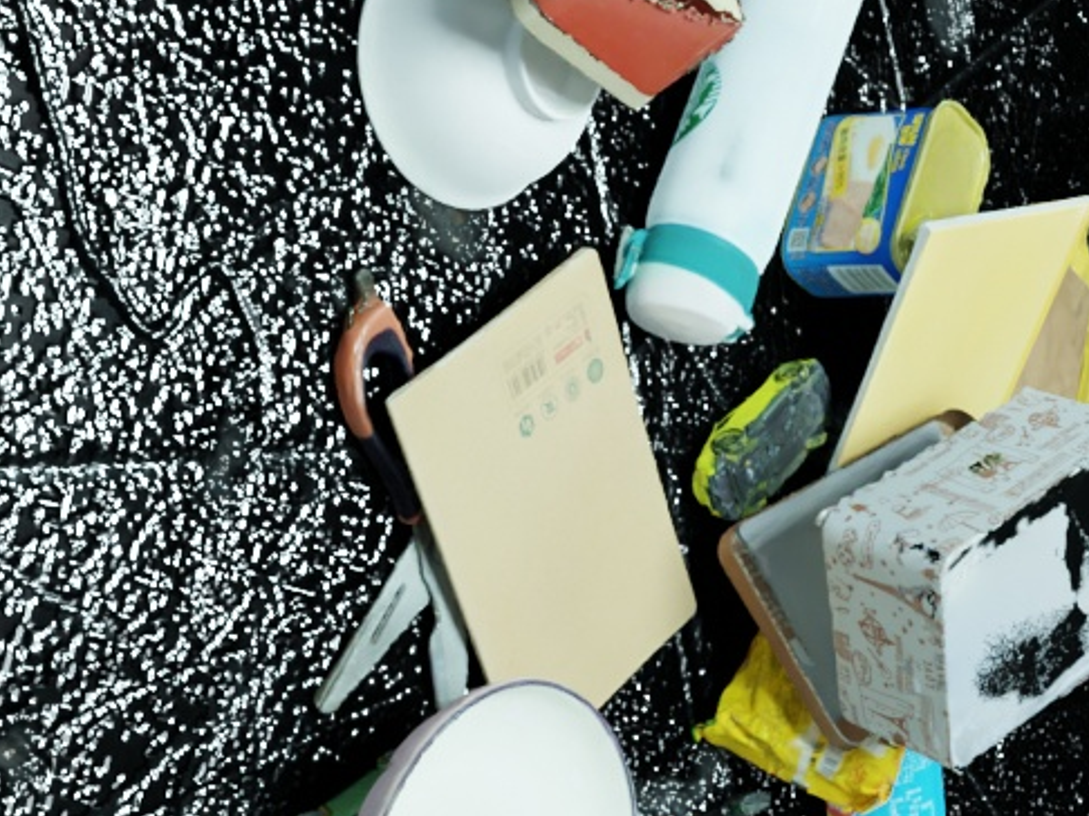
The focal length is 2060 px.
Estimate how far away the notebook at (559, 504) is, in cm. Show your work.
Opposite edges: (489, 321), (602, 704)
Actual size ~ 18.8 cm
Size in the image = sqrt((602 - 489)**2 + (704 - 321)**2) = 399 px
Distance from the camera = focal length * actual size / size in the image = 2060 * 18.8 / 399 = 97.1 cm
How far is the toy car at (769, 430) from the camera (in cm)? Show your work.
Opposite edges: (827, 373), (698, 502)
Actual size ~ 9.6 cm
Size in the image = sqrt((827 - 698)**2 + (502 - 373)**2) = 182 px
Distance from the camera = focal length * actual size / size in the image = 2060 * 9.6 / 182 = 108.7 cm
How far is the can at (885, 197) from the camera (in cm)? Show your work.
Opposite edges: (793, 200), (982, 200)
Actual size ~ 10.1 cm
Size in the image = 982 - 793 = 189 px
Distance from the camera = focal length * actual size / size in the image = 2060 * 10.1 / 189 = 110.1 cm
